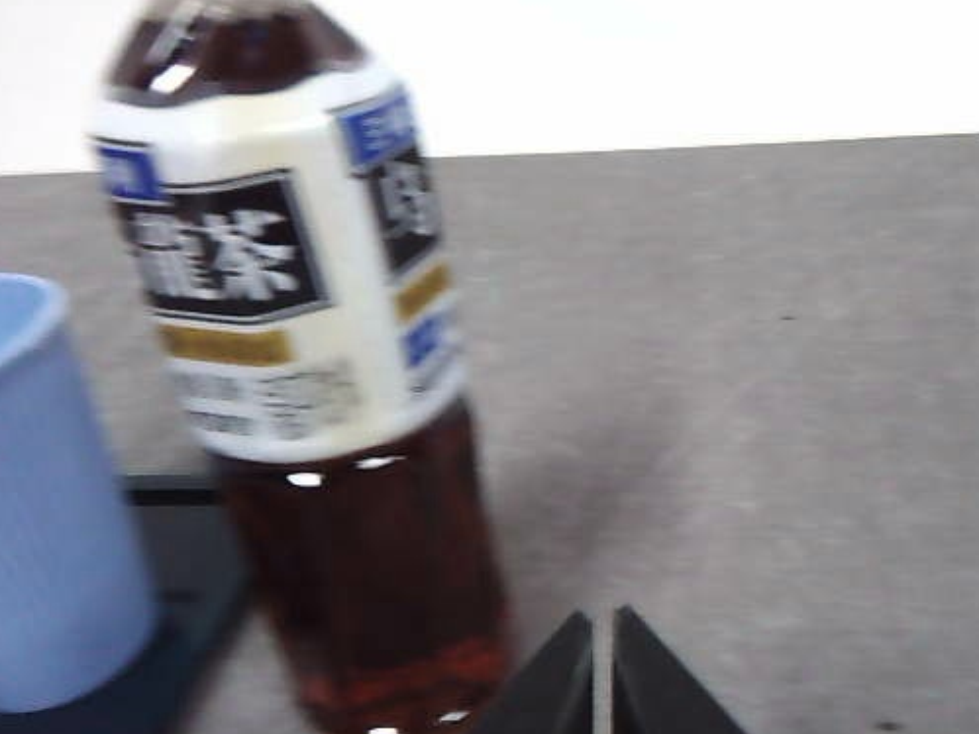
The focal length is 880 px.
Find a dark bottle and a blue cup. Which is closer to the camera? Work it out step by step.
Dark bottle: pixel (318, 330), depth ≈ 18.8 cm
Blue cup: pixel (28, 499), depth ≈ 22.4 cm
Compare the depths: 18.8 < 22.4
Closer to the camera: dark bottle
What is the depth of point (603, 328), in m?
0.441
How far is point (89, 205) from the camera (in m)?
0.629
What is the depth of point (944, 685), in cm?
25.2
